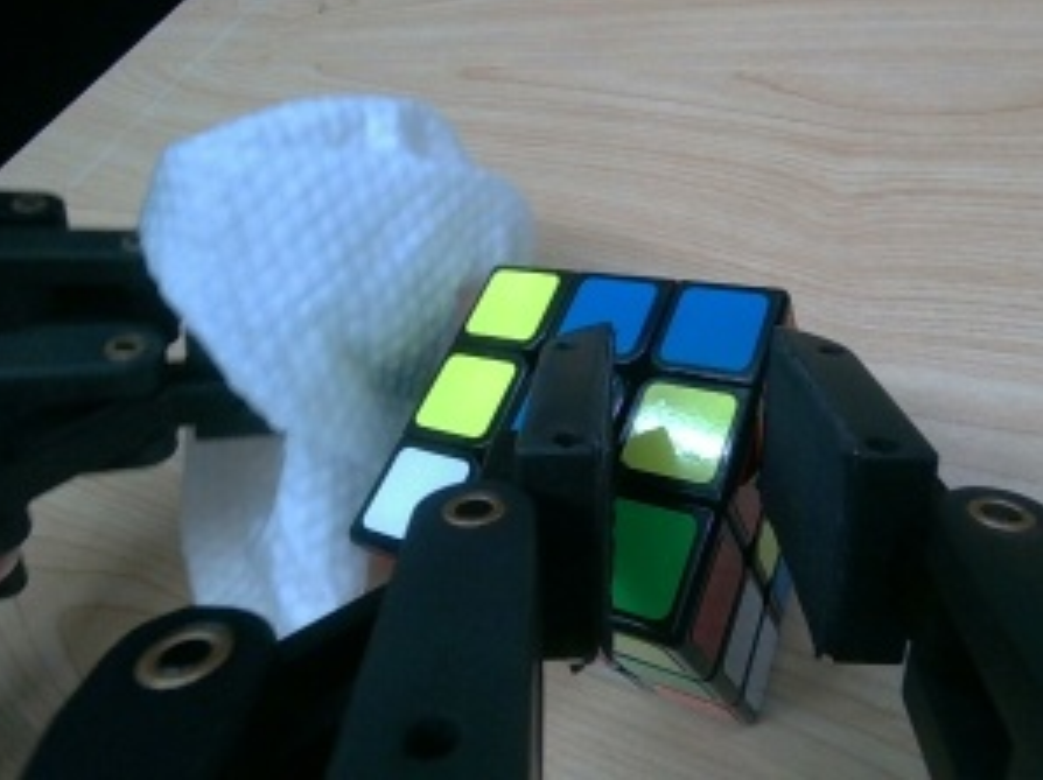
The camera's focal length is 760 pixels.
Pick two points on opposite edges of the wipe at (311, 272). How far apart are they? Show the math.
Real size ≈ 9.0 cm
Edges: (183, 532), (397, 99)
Apparent size = √((397 − 183)² + (532 − 99)²) = 483 px
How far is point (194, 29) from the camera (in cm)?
42.8
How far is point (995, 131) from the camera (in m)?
0.20
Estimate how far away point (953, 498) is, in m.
0.07
